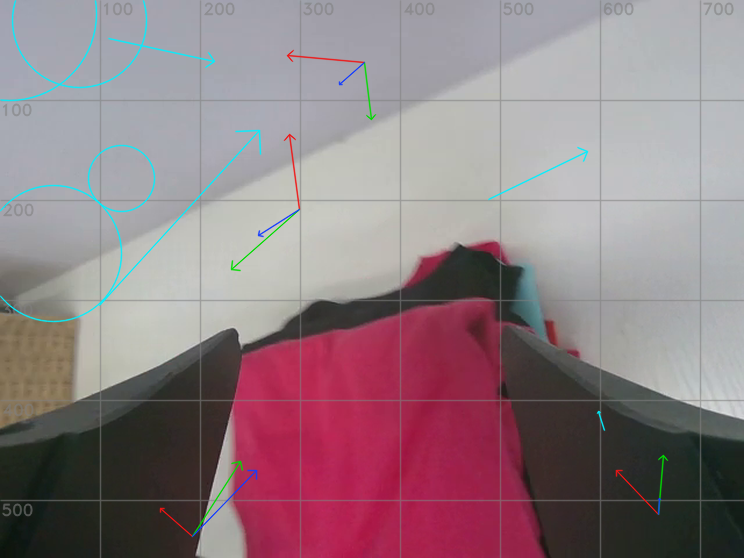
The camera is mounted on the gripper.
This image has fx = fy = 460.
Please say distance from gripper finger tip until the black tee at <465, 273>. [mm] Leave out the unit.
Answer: 164
